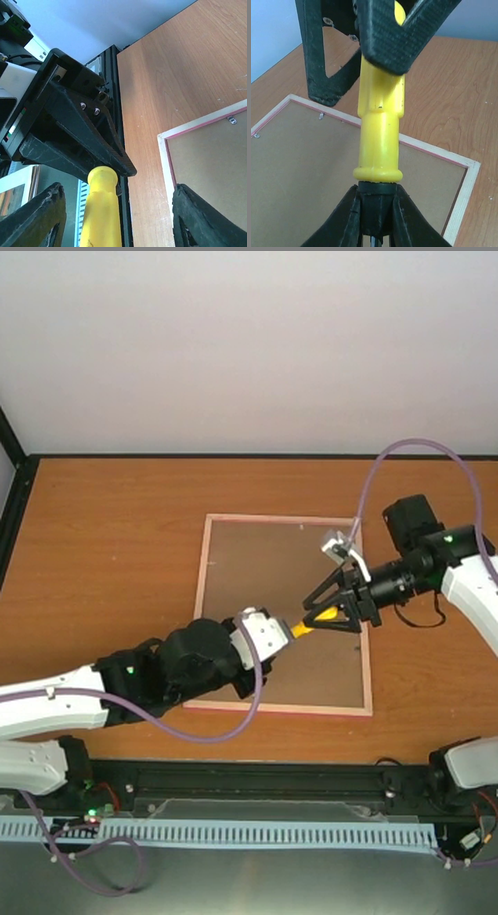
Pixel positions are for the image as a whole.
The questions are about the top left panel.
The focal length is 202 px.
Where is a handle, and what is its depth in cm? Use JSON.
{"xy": [101, 206], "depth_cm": 9.3}
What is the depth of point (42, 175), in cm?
59.3
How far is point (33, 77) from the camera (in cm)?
15.4
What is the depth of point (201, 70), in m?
0.434
